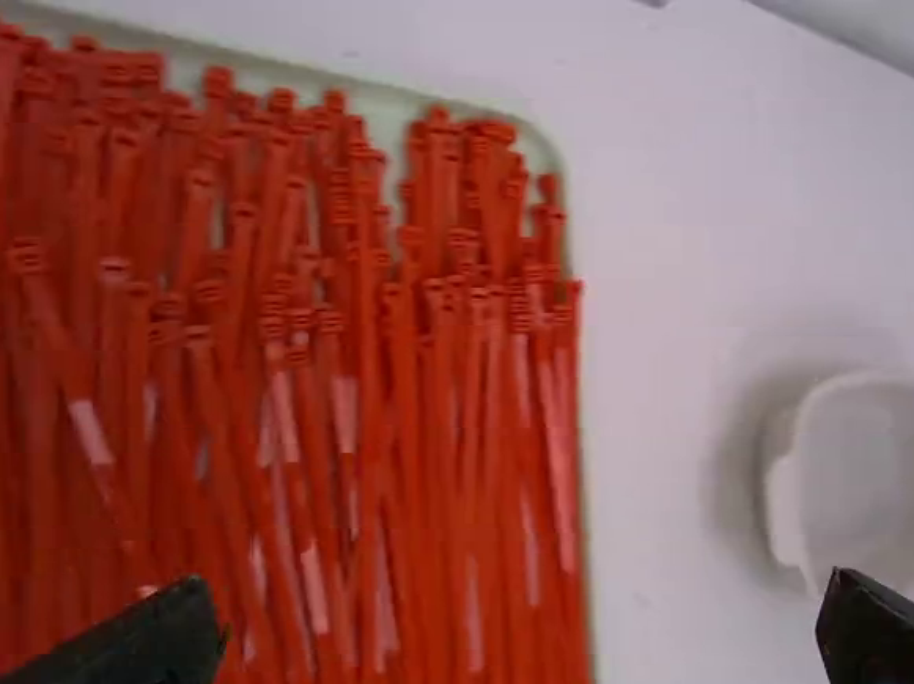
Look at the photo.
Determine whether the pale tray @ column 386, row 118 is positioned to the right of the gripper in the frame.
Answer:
no
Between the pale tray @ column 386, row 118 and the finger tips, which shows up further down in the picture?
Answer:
the finger tips
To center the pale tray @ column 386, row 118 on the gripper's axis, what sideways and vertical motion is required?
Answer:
left: 6 cm, up: 6 cm
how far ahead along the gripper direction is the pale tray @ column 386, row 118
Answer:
22 cm
